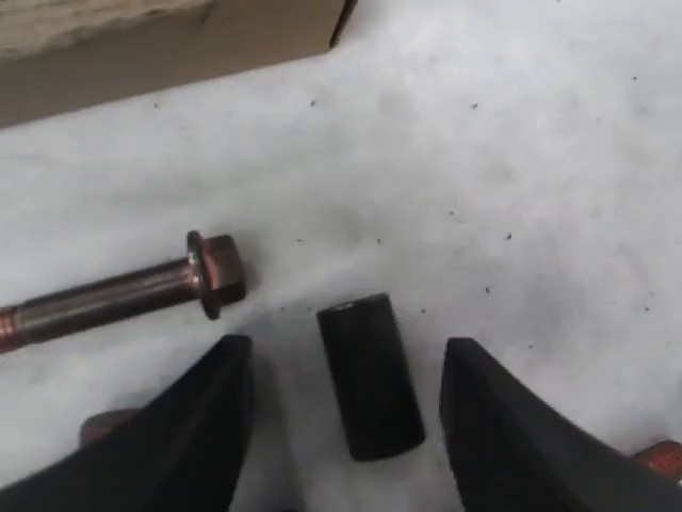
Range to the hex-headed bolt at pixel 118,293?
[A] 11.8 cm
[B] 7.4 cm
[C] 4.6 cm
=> [A] 11.8 cm
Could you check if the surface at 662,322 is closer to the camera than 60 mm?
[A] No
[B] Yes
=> [A] No
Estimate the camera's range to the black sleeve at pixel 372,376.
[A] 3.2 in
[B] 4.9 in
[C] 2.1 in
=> [B] 4.9 in
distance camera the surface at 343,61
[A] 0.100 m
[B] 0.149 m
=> [B] 0.149 m
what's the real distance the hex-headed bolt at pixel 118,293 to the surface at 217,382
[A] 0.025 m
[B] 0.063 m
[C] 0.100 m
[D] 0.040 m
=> [D] 0.040 m
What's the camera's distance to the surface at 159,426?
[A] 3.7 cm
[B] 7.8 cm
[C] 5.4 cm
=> [B] 7.8 cm
